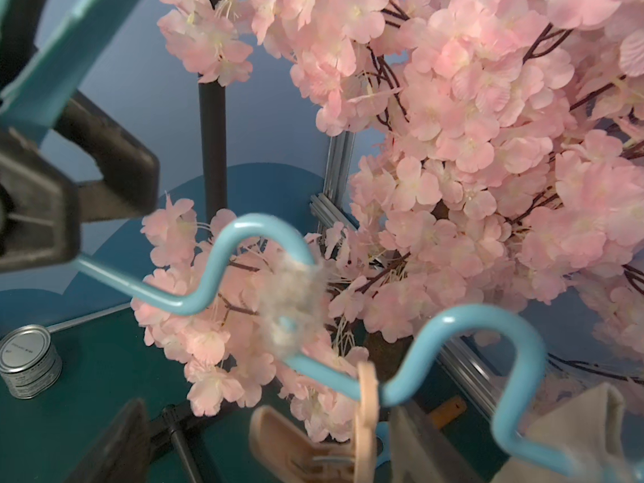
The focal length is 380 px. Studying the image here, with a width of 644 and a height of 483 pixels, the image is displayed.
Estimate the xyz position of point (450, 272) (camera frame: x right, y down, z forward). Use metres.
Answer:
(0.101, 0.021, 0.335)

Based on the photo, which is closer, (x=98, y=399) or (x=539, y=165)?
(x=539, y=165)

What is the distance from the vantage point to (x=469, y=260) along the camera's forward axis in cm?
33.4

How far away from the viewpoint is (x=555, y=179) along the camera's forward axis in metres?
0.303

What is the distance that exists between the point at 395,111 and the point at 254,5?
160 mm

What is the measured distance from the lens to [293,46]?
267mm

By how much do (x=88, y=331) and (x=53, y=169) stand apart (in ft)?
2.245

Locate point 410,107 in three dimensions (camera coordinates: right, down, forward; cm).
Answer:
(6.9, -10.2, 31.8)

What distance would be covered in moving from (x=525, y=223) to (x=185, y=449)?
46.6 centimetres

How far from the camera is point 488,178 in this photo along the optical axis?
31.2 centimetres

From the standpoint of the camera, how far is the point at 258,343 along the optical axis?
0.300 meters

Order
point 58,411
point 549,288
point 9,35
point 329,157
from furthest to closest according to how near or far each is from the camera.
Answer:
point 329,157
point 58,411
point 549,288
point 9,35

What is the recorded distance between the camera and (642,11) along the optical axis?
0.611 ft

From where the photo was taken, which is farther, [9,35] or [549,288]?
[549,288]

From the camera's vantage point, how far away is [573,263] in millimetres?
300

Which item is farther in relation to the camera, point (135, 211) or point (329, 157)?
point (329, 157)

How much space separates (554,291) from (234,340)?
241 millimetres

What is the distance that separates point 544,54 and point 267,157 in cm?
53.6

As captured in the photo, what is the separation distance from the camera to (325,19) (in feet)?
0.799

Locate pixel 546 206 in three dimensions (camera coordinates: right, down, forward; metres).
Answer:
(0.160, -0.026, 0.310)

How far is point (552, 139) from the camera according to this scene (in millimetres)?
309

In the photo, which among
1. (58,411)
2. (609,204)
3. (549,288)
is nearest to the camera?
(609,204)

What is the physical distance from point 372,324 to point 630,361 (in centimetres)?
24.8
